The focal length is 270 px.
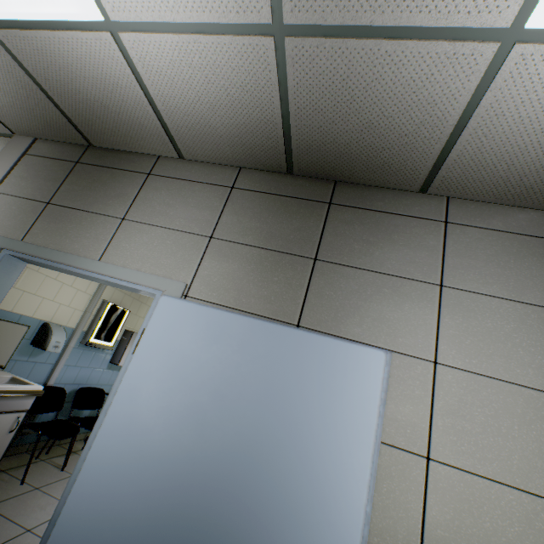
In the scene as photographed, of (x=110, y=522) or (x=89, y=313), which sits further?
(x=89, y=313)

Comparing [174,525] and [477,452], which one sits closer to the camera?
[174,525]

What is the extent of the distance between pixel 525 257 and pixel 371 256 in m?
0.95

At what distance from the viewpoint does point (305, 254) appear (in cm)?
194

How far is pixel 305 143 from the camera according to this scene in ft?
6.23

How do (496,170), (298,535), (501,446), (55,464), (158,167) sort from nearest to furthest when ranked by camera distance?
(298,535) → (501,446) → (496,170) → (158,167) → (55,464)

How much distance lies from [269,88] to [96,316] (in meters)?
4.04

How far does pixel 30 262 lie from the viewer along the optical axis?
92.8 inches

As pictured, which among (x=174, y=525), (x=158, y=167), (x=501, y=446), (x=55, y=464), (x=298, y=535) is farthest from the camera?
(x=55, y=464)

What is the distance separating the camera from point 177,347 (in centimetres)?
166

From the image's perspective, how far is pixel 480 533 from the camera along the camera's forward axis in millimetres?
1264

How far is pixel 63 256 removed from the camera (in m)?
2.16

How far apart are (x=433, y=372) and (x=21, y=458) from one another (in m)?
4.72

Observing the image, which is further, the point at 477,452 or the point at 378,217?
the point at 378,217

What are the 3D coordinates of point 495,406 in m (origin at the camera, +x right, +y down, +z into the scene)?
(1.19, 0.72, 1.45)

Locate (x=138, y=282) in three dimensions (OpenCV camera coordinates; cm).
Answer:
(-98, 8, 199)

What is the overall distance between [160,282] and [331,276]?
1.22 metres

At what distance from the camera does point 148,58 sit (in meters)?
1.66

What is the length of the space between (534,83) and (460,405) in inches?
63.0

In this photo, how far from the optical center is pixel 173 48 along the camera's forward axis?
1563 millimetres

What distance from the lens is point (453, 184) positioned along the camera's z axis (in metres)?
1.85

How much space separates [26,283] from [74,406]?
1.95 m

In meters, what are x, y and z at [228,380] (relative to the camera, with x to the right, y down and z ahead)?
(-0.24, 0.60, 1.52)
